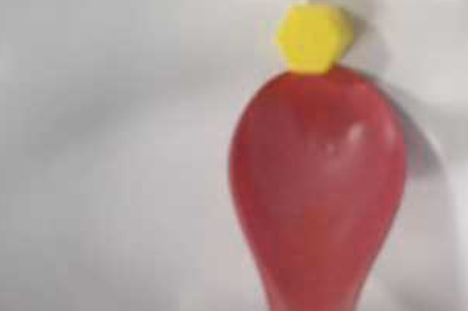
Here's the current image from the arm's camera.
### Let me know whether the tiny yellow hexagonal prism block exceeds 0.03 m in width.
no

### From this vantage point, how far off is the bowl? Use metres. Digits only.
0.214

